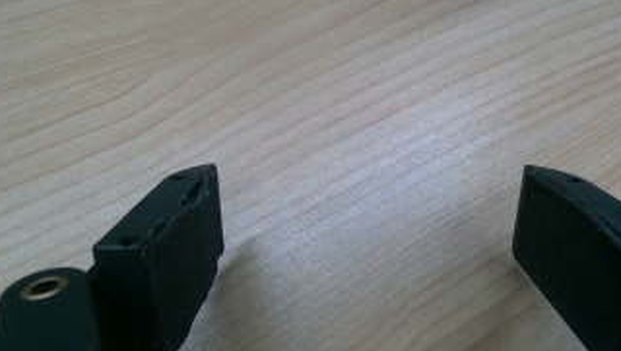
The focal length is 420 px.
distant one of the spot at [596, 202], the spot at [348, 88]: The spot at [348, 88]
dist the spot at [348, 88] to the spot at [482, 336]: 3.2 inches
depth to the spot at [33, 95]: 5.6 inches
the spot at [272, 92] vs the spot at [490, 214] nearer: The spot at [490, 214]
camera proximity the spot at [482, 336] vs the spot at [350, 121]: The spot at [482, 336]
